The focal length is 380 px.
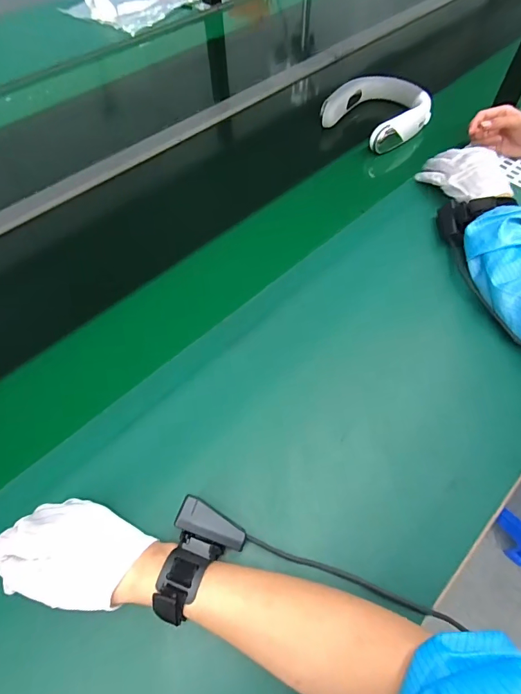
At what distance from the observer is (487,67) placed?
3.102ft

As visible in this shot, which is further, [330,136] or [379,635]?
[330,136]

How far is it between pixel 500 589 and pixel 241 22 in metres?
1.800

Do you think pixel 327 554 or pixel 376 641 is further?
pixel 327 554

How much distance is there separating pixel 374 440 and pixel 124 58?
1149 millimetres

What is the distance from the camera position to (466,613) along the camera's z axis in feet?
3.180

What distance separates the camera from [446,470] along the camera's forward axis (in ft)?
1.391

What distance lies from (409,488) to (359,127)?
0.758 metres

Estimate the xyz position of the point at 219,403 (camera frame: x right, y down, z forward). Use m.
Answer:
(-0.051, 0.071, 0.475)

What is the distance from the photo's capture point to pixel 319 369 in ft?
1.611

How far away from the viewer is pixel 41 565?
32.3 cm

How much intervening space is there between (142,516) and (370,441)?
0.265 metres

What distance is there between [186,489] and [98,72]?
1.059 metres

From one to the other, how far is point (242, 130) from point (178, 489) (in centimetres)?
139.7

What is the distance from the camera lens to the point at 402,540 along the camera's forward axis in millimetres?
398

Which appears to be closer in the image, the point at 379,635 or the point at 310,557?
the point at 379,635

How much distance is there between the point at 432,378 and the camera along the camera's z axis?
48.5 cm

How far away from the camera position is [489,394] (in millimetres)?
475

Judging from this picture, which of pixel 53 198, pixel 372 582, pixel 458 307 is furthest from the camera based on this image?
pixel 53 198

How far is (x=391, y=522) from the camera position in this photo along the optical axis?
0.408 meters

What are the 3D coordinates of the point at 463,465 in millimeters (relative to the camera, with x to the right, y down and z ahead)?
(226, 132, 427)

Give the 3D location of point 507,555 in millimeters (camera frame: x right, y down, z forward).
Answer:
(685, 578, 1061)

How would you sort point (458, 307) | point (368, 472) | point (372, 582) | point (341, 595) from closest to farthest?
point (341, 595)
point (372, 582)
point (368, 472)
point (458, 307)
